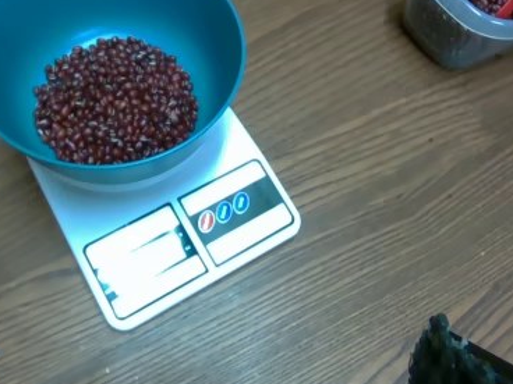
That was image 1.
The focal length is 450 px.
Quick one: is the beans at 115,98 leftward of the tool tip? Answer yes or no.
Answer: Yes
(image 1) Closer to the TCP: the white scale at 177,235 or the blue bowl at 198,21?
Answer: The white scale
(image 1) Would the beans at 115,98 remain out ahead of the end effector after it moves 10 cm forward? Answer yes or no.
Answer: Yes
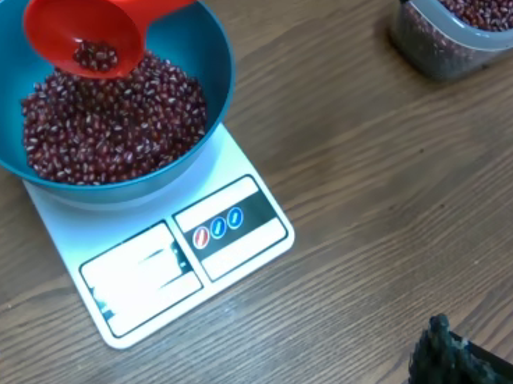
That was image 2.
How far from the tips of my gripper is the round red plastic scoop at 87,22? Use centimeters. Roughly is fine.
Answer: 20 cm
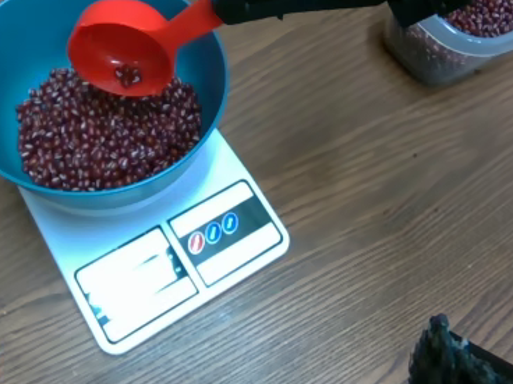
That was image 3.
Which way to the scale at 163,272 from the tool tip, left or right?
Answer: Left
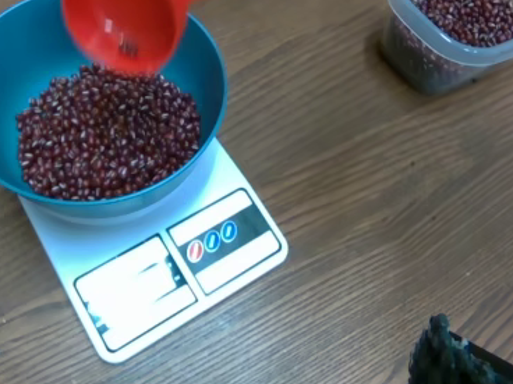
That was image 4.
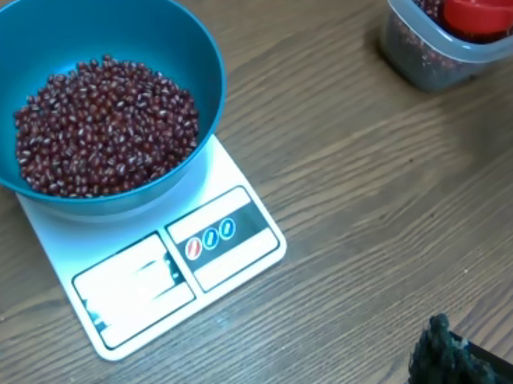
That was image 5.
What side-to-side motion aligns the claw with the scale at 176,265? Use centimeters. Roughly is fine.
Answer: Left: 2 cm
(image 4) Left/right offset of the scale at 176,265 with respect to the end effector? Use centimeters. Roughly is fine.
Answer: Left: 2 cm
